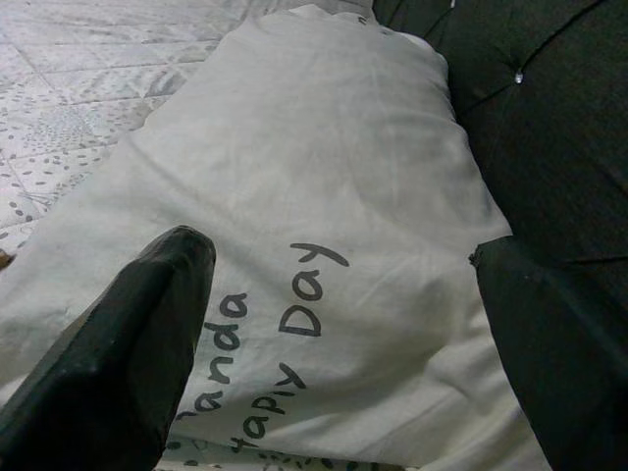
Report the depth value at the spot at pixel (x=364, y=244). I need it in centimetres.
22.4
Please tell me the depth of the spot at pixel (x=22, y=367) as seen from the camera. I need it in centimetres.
23.7
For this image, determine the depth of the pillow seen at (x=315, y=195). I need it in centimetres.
24.3
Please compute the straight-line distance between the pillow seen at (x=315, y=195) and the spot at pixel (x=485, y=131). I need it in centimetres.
33.5
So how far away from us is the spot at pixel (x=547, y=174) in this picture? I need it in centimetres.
37.1
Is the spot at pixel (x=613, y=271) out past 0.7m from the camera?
No.
